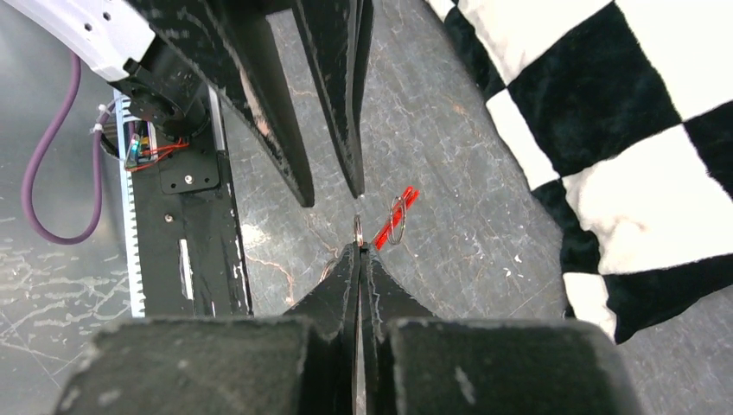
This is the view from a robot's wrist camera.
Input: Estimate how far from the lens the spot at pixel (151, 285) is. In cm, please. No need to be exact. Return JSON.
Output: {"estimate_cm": 43}
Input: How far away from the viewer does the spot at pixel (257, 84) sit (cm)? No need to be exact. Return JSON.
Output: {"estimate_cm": 12}
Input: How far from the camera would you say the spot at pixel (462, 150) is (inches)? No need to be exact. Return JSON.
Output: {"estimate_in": 21}
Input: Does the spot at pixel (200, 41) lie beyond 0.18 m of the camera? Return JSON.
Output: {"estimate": false}
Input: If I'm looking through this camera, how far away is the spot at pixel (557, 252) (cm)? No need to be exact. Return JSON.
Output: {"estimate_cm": 51}
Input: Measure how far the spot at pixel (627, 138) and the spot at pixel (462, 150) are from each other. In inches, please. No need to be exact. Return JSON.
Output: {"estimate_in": 8}
